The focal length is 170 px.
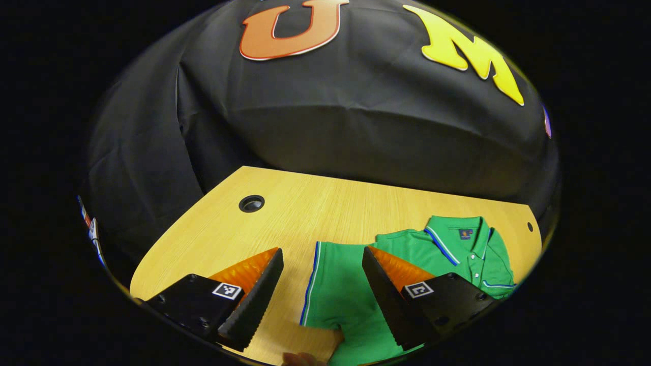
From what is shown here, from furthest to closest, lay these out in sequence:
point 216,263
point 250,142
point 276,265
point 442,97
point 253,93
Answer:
point 250,142, point 253,93, point 442,97, point 216,263, point 276,265

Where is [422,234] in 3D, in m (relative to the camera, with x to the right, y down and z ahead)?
(0.170, 0.094, 0.233)

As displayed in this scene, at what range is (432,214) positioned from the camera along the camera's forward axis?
0.907 ft

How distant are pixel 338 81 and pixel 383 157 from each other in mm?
199

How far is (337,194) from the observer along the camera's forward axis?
33.1 cm

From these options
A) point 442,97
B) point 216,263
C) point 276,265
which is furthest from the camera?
point 442,97

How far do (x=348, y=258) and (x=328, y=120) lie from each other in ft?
0.92

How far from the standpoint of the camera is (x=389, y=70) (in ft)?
0.69

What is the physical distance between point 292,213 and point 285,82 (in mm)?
300

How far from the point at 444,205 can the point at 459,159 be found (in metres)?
0.13

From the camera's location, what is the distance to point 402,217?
0.28 meters

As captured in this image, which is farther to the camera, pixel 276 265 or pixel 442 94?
pixel 442 94

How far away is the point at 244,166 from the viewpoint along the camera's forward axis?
1.404 feet

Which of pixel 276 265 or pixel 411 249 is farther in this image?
pixel 411 249

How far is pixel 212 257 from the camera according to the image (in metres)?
0.18

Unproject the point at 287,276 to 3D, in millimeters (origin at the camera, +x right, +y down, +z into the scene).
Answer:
(-47, 132, 176)

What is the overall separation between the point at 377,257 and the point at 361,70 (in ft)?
1.09

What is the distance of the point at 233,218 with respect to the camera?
258mm

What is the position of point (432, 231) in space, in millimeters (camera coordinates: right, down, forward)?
(190, 90, 229)

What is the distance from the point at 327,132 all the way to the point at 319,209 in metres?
0.17

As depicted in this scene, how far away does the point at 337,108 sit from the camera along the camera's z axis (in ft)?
0.92

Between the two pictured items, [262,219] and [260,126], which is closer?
[262,219]

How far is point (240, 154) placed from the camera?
411 mm
